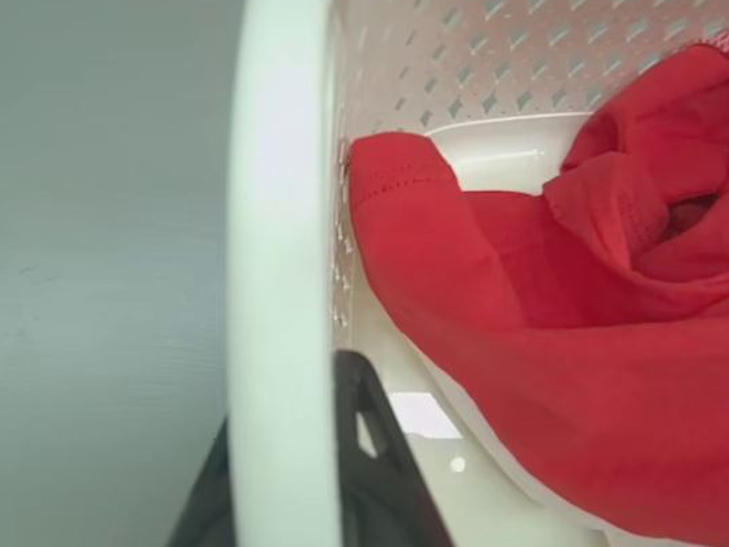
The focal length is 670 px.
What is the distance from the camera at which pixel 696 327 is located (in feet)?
0.524

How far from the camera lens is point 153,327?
1.038 feet

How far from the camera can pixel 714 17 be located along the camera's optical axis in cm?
20.8

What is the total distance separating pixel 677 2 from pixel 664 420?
0.121m

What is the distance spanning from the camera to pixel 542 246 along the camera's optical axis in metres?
0.199

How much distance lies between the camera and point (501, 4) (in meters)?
0.196

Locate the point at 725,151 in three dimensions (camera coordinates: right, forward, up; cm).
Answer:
(10.3, 20.3, 3.4)

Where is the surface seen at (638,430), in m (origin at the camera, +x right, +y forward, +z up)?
(0.064, 0.159, -0.037)

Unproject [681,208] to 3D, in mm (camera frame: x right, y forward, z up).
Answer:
(92, 204, 18)

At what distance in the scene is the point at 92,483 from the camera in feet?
0.990

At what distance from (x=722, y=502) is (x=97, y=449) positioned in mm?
261

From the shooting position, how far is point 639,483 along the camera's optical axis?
0.160m

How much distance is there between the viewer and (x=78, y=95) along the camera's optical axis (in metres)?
0.344

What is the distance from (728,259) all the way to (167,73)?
0.276 m

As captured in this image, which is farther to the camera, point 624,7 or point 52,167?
point 52,167

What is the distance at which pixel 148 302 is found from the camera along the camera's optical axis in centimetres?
32.0

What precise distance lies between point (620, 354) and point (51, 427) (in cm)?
26.6

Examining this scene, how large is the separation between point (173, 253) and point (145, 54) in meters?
0.109

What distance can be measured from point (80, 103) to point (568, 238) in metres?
0.263
